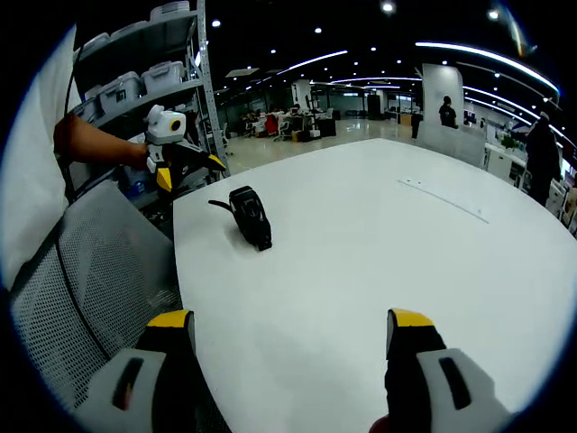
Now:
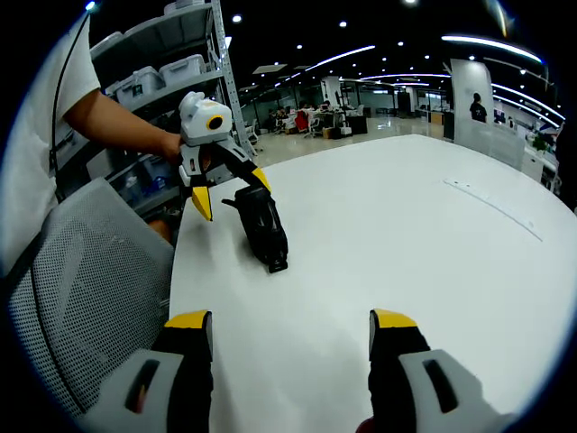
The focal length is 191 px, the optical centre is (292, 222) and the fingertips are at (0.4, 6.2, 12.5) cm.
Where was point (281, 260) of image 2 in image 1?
[268, 241]
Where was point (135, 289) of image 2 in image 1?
[143, 278]
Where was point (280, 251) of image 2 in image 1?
[266, 235]
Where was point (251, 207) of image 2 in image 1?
[243, 203]
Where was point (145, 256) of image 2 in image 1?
[149, 250]
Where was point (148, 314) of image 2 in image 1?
[159, 296]
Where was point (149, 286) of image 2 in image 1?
[154, 275]
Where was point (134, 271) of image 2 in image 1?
[141, 264]
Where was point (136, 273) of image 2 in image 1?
[143, 266]
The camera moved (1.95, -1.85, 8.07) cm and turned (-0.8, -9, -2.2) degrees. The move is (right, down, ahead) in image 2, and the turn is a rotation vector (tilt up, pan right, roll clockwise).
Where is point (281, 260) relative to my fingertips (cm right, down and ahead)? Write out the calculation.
In image 1: (268, 241)
Lens distortion: small
Corrected for the turn = (268, 241) rotated by (0.8, 9, 2.2) degrees = (297, 238)
Parallax in y = 238 - 260 = -22 px
Pixels from centre = 238 - 222 = 16 px
Depth = (focal length * move down - pixels from centre * move ahead) / parallax = (191 * (-1.85) - 16 * 8.07) / (-22) = (-353.35 - 129.12) / (-22) = -482.47 / (-22) = 21.9 cm
Right of the camera = (x - centre x) * depth / focal length = (281 - 292) * 21.9 / 191 = -1.3 cm
Down from the camera = (y - centre y) * depth / focal length = (260 - 222) * 21.9 / 191 = 4.4 cm
From the fingertips = (right, down, depth) - fingertips = (-1.3, 4.4, 21.9) - (0.4, 6.2, 12.5) = (-1.7, -1.8, 9.4) cm
Would the fingertips close on that exact spot? no
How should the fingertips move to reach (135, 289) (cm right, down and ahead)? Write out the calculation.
In image 1: (143, 278)
Lens distortion: too large to triangulate
Depth by eye ~ 18.0 cm
Right of the camera ~ -21.0 cm
Down from the camera ~ 8.9 cm
From the fingertips = (right, down, depth) - fingertips = (-21.0, 8.9, 18.0) - (0.4, 6.2, 12.5) = (-21.4, 2.7, 5.5) cm
Would the fingertips close on that exact spot? no
